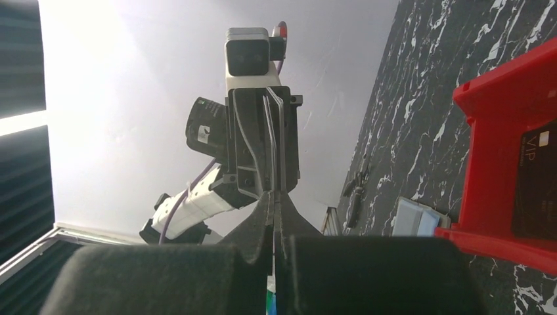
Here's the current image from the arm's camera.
[request] Identify whichever of the spot at pixel <348, 285> and the spot at pixel <16, 107> lies farther from the camera.
[reply] the spot at pixel <16, 107>
[request] How far does the camera sit from the spot at pixel <504, 209>?
[reply] approximately 23.3 centimeters
[request] What distance is the spot at pixel <47, 18> from the camera at?
[reply] approximately 78.1 centimeters
